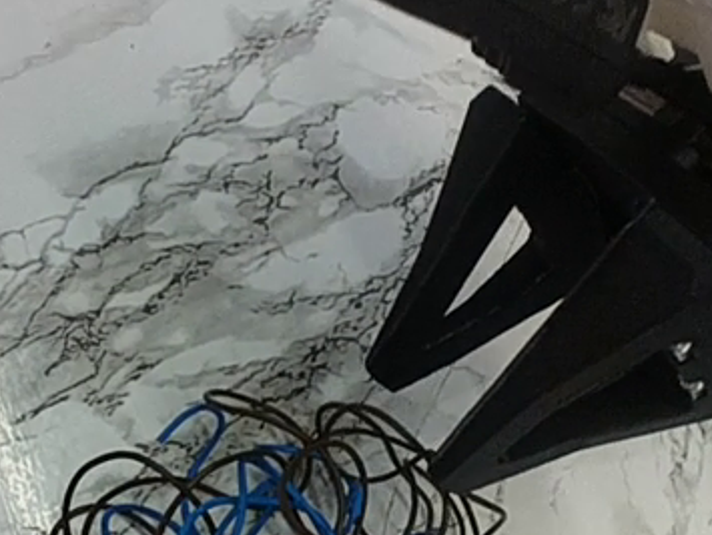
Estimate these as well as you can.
<question>Is the surface at x=21, y=229 nearer to the camera than the surface at x=462, y=229, or the other way round?</question>
<answer>The surface at x=462, y=229</answer>
<question>How far off is the surface at x=442, y=519 from whoever took this picture?</question>
<answer>About 0.207 m</answer>
<question>How far away from the viewer does the surface at x=293, y=33 sit?</question>
<answer>About 0.300 m</answer>
<question>If I drew a straight line from the surface at x=446, y=209 to the surface at x=293, y=33, how long would it be?</question>
<answer>About 0.173 m</answer>
